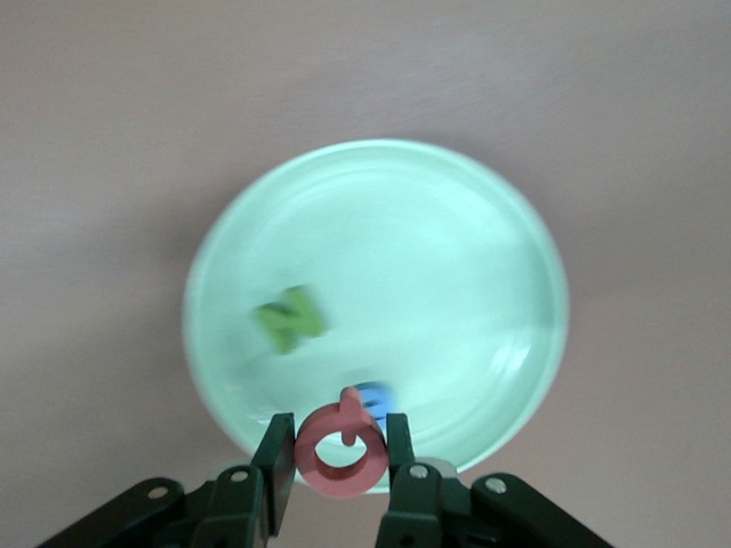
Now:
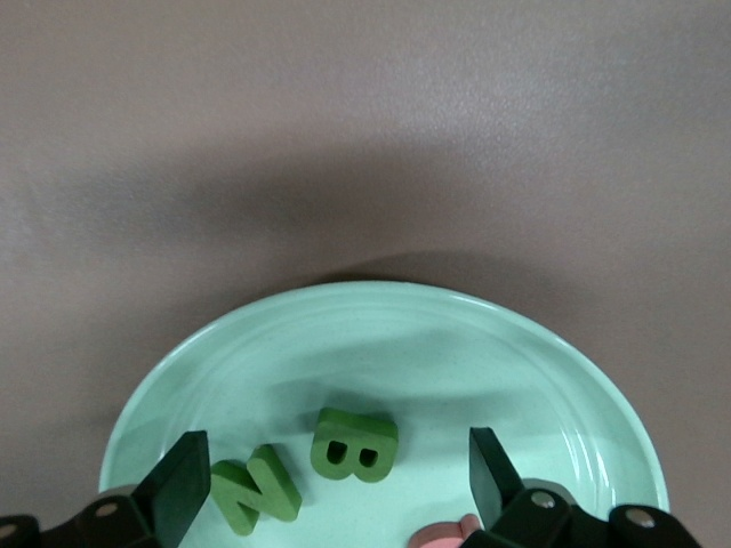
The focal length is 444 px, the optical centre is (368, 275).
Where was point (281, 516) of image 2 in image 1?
[313, 333]
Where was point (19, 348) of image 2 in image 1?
[112, 239]
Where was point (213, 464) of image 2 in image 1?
[260, 305]
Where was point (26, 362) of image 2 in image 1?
[118, 249]
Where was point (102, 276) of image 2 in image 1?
[170, 176]
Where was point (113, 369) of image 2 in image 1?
[182, 245]
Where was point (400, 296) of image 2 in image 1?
[376, 152]
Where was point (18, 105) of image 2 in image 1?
[106, 59]
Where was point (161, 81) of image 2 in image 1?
[203, 34]
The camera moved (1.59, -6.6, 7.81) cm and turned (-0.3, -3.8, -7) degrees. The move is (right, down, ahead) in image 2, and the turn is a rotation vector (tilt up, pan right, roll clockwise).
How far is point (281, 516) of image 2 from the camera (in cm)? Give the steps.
Match in image 1: (313, 333)
Lens distortion: small
With the camera's turn undone = (313, 333) rotated by (0.3, 3.8, 7) degrees = (336, 325)
Disparity in y = 325 − 516 = -191 px
Pixels from centre = 325 − 275 = 50 px
Depth = (focal length × move down − pixels from centre × move ahead) ÷ disparity = (444 × (-6.6) − 50 × 7.81) ÷ (-191) = (-2930.4 − 390.5) ÷ (-191) = -3320.9 ÷ (-191) = 17.4 cm
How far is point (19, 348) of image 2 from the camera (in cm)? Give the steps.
Match in image 1: (112, 239)
Lens distortion: small
With the camera's turn undone = (112, 239) rotated by (0.3, 3.8, 7) degrees = (156, 210)
Disparity in y = 210 − 348 = -138 px
Pixels from centre = 210 − 275 = -65 px
Depth = (focal length × move down − pixels from centre × move ahead) ÷ disparity = (444 × (-6.6) − (-65) × 7.81) ÷ (-138) = (-2930.4 − (-507.65)) ÷ (-138) = -2422.75 ÷ (-138) = 17.6 cm
